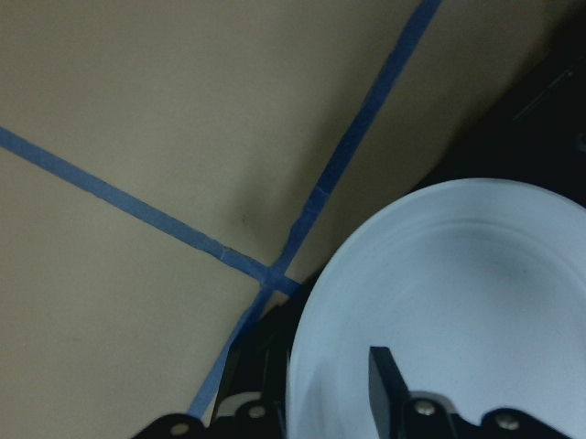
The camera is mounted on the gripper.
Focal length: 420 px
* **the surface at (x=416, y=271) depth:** 0.205 metres.
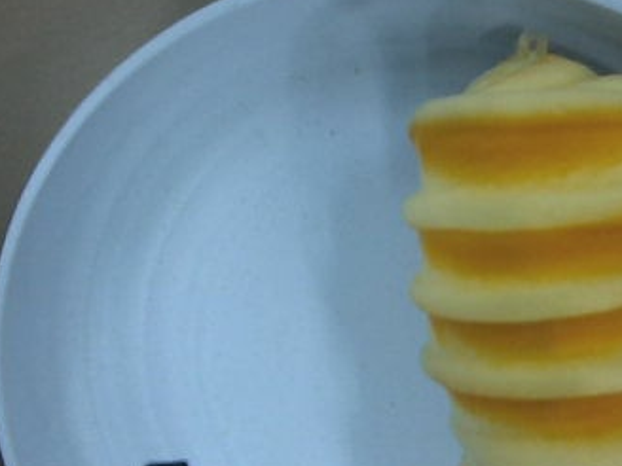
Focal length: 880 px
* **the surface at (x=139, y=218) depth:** 0.219 metres.
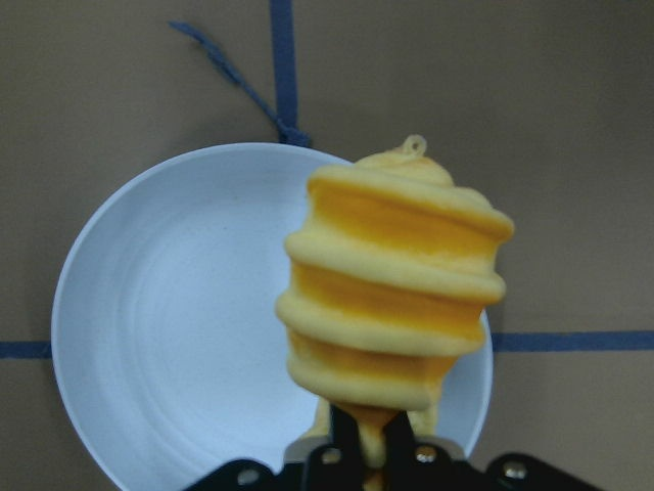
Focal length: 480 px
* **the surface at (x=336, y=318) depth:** 0.125 metres.
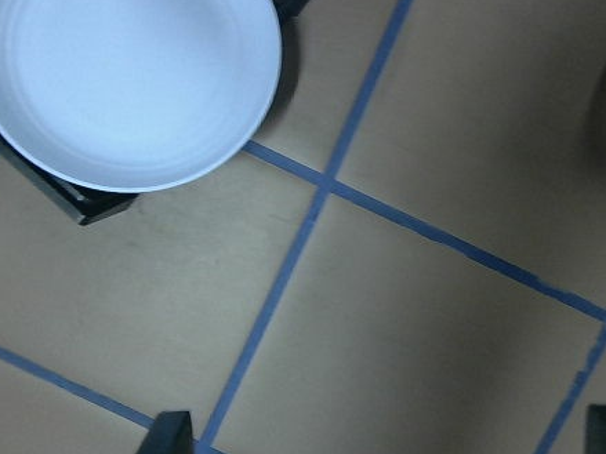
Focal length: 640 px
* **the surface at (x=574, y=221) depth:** 0.479 metres.
